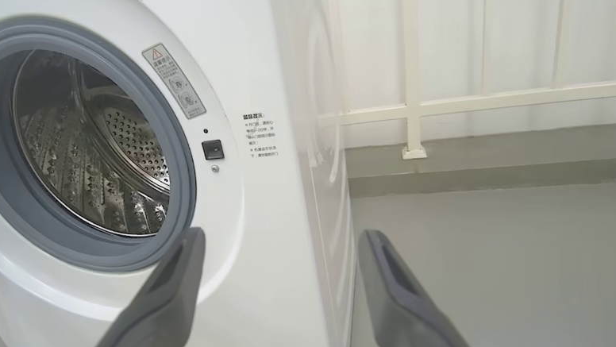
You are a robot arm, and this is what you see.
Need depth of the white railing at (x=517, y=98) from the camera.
Approx. 108.4 cm
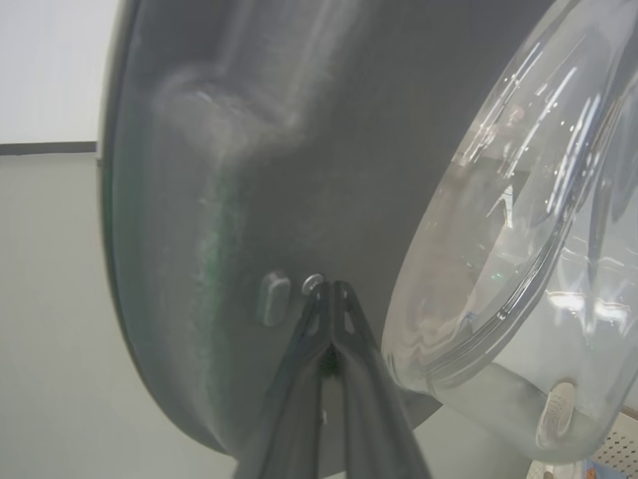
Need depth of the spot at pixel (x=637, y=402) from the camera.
Approx. 43.7 cm
